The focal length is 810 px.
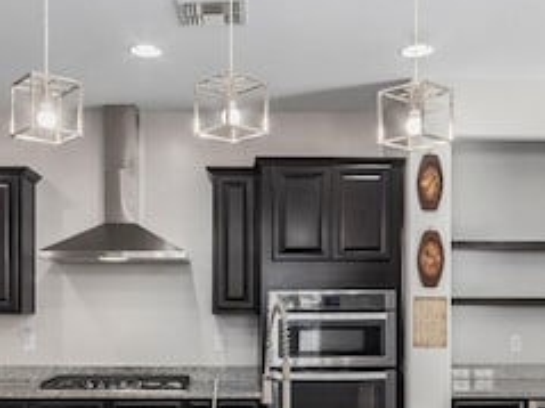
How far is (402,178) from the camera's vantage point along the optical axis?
5.03 metres

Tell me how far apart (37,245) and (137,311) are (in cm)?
82

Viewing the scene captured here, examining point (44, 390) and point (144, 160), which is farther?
point (144, 160)

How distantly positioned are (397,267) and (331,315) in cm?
52

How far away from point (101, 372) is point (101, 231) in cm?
97

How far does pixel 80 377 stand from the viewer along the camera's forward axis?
508 centimetres

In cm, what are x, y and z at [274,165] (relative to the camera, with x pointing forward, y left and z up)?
(502, -1, 23)

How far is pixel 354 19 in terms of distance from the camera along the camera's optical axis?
3839 mm

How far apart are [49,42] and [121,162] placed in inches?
51.0

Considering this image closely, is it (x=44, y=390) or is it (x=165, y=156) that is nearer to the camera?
(x=44, y=390)

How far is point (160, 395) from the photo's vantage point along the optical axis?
181 inches

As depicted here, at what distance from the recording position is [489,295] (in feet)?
17.9

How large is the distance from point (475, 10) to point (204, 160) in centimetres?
230

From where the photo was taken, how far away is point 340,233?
16.3 feet

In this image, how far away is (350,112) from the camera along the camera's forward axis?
559 centimetres

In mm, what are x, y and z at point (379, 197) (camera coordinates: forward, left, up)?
(5011, -648, 30)

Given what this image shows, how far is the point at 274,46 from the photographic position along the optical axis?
13.8 feet

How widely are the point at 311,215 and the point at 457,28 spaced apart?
1.48m

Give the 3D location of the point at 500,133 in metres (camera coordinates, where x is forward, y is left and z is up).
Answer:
(4.85, -1.32, 0.39)

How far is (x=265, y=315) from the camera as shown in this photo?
16.4 feet
